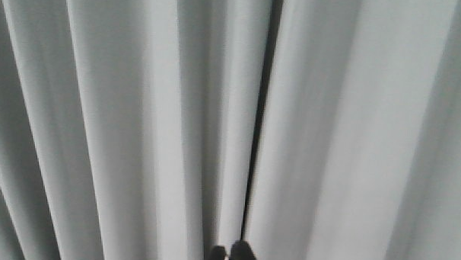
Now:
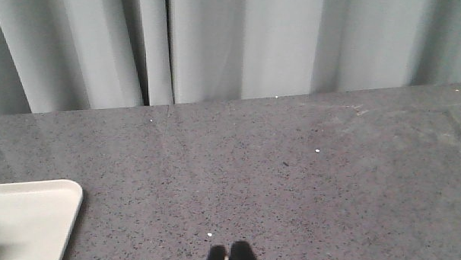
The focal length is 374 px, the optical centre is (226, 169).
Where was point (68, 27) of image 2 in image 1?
[155, 250]
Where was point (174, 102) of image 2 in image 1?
out of view
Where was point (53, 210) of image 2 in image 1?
out of view
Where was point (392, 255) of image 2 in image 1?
out of view
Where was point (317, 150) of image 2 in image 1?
out of view
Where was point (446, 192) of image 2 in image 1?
out of view
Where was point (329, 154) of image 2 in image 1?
out of view
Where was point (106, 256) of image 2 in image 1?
out of view
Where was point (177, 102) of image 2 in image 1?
out of view
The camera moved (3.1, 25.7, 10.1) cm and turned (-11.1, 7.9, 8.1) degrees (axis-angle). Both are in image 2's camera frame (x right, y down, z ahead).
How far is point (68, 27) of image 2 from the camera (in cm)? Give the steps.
Same point in image 1: (155, 250)
Lens distortion: small
Corrected for the turn = (155, 250) rotated by (11.1, -7.9, -8.1) degrees = (110, 191)
Shift in y = 191 - 27 = 164 px
Pixels from centre = 191 - 169 = 22 px
Depth = (focal length * move down - pixels from centre * move ahead) / shift = (374 * 25.7 - 22 * 10.1) / 164 = (9611.8 - 222.2) / 164 = 9389.6 / 164 = 57.3 cm
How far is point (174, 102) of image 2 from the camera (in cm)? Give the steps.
Same point in image 1: out of view, so can't triangulate
Depth ~ 65.0 cm
